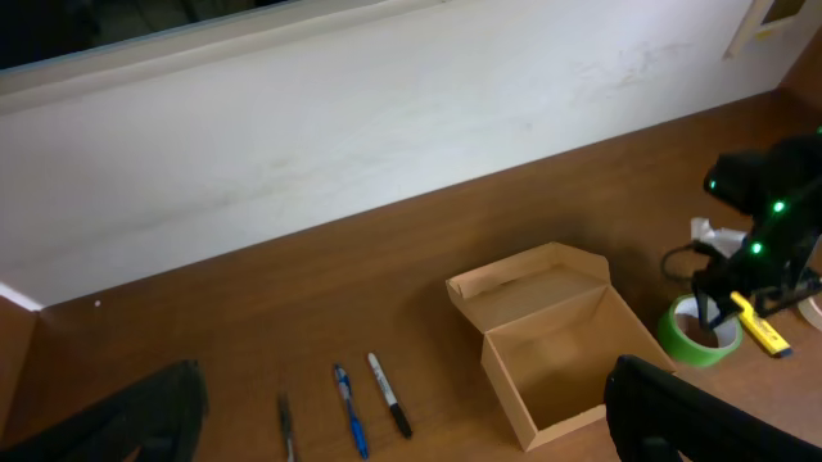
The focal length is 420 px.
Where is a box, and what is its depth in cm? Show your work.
Location: (552, 315)
Edges: (523, 253), (602, 416)
Size in the image = √((602 − 523)² + (416 − 253)²) = 181 px
True size ≈ 26.6 cm
Depth = focal length × true size / size in the image = 420 × 26.6 / 181 = 61.7 cm
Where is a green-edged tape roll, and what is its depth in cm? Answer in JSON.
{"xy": [691, 353], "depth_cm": 57.1}
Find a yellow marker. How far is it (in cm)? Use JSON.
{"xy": [758, 326], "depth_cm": 60.1}
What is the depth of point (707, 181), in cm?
54.6
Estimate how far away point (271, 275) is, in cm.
75.9
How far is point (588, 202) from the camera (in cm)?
79.1
